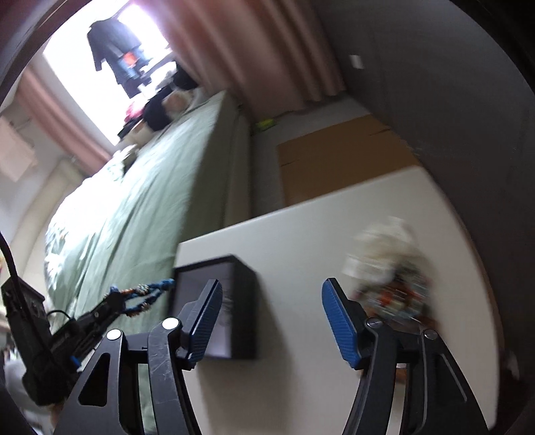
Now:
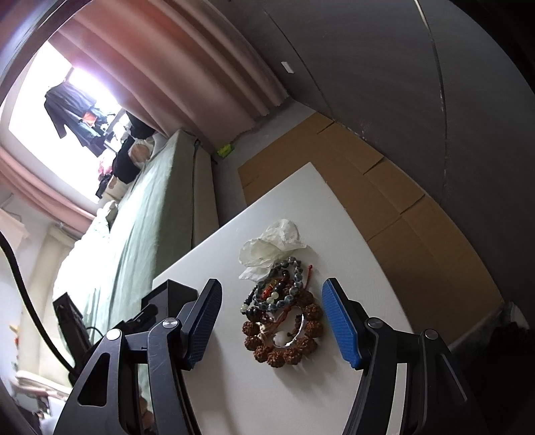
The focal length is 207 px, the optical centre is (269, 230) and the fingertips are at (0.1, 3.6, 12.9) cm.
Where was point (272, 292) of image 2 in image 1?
[391, 299]
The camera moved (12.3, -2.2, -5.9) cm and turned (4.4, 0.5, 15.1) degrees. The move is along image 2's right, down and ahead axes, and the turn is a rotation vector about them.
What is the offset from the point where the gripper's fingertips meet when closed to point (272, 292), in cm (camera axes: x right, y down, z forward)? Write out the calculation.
Match in image 1: (391, 299)
Lens distortion: too large to triangulate
Depth by eye ≈ 21.7 cm
Right of the camera ≈ 0.3 cm
Down from the camera ≈ 6.7 cm
From the fingertips = (right, down, depth) − fingertips = (0.3, 6.7, 21.7) − (0.1, 3.6, 12.9) = (0.2, 3.1, 8.8) cm
Between the fingers? no
